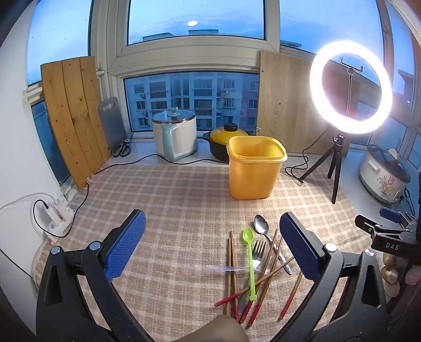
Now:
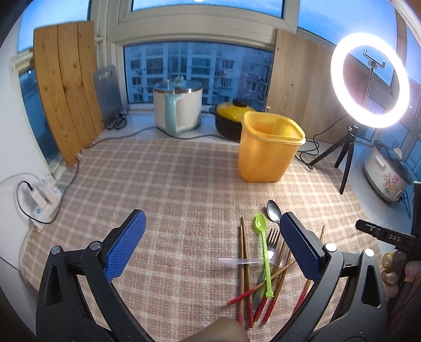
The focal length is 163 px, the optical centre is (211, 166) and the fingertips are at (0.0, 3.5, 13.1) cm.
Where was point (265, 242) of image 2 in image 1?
[251, 252]
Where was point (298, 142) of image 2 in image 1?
[279, 160]
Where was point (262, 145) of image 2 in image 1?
[246, 167]
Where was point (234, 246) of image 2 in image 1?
[223, 256]
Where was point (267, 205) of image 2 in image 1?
[255, 220]
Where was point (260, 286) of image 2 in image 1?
[245, 291]
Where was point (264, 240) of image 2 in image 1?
[250, 251]
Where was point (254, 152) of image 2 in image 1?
[240, 173]
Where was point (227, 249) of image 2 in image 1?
[216, 258]
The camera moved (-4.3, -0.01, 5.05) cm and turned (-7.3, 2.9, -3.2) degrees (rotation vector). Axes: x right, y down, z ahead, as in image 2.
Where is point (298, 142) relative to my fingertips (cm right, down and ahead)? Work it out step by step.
Match in image 1: (279, 160)
Lens distortion: too large to triangulate
Estimated depth ≈ 30.2 cm
Right of the camera ≈ 18.2 cm
Down from the camera ≈ -5.1 cm
From the fingertips = (right, down, depth) - fingertips = (18.2, -5.1, 30.2) - (0.0, 3.5, 13.1) = (18.2, -8.6, 17.1) cm
Between the fingers? no
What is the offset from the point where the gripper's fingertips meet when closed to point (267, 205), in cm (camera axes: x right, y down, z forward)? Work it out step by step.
Match in image 1: (255, 220)
Lens distortion: too large to triangulate
Estimated depth ≈ 33.0 cm
Right of the camera ≈ 12.3 cm
Down from the camera ≈ 8.5 cm
From the fingertips = (right, down, depth) - fingertips = (12.3, 8.5, 33.0) - (0.0, 3.5, 13.1) = (12.3, 5.0, 19.9) cm
Between the fingers? no
